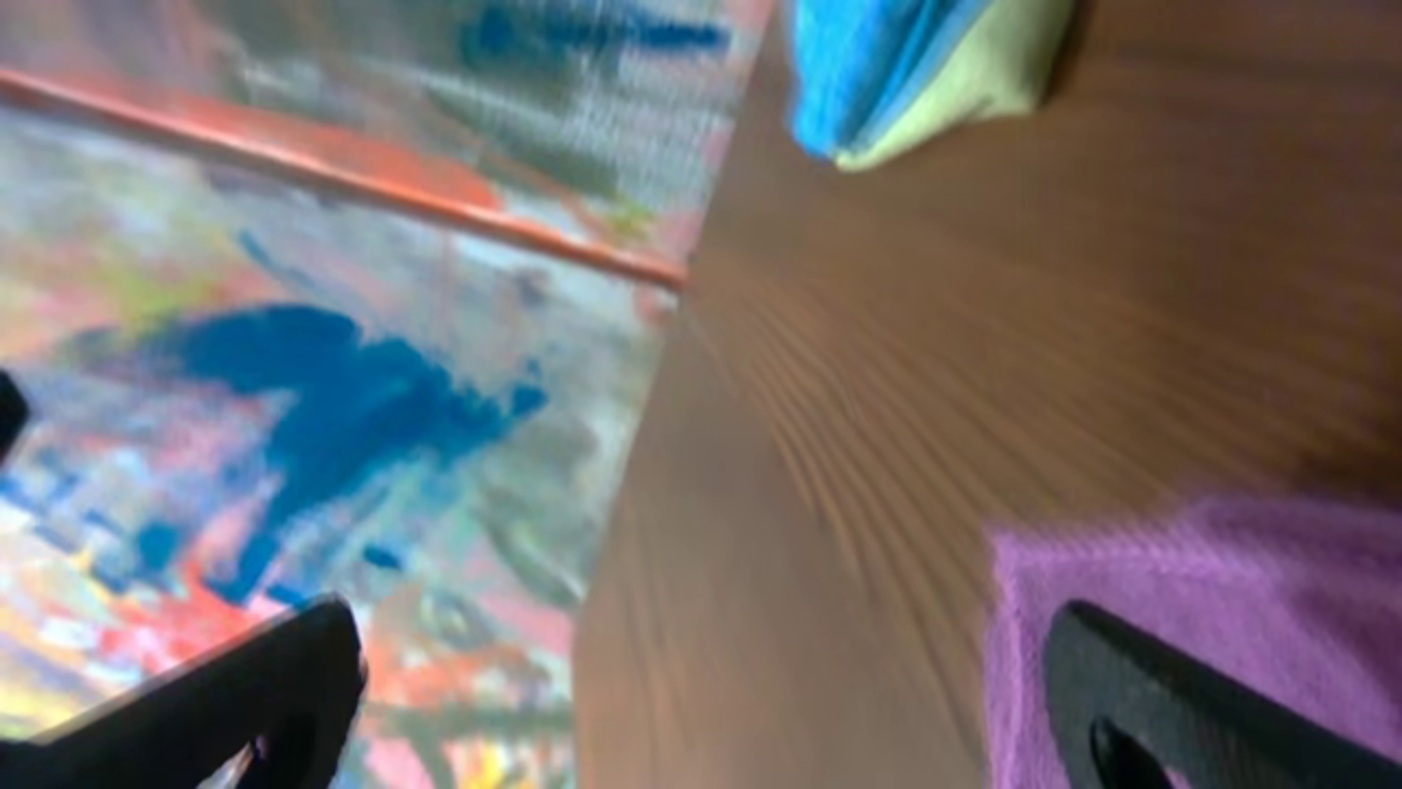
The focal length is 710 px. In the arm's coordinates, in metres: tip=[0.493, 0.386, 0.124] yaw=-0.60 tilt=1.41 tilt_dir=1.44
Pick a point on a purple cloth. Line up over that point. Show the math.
Purple cloth: pixel (1258, 581)
Going straight down, the gripper lands at: (1344, 725)
Error right in the picture ≈ -0.002 m
Error up in the picture ≈ 0.028 m
Picture right, in the arm's axes = (cos(yaw), sin(yaw)) = (cos(-0.60), sin(-0.60)) = (0.825, -0.565)
Picture up, in the arm's axes = (-sin(yaw), cos(yaw)) = (0.565, 0.825)
Move = error right × picture right + error up × picture up = -0.002 × (0.825, -0.565) + 0.028 × (0.565, 0.825) = (0.014, 0.024) m
Goal = tip + move = (0.493, 0.386) + (0.014, 0.024) = (0.507, 0.410) m
Length of the move = √(0.014² + 0.024²) = 0.028 m
Lined up to begin with (within 0.02 m)? 0.028 ≥ 0.02, so no
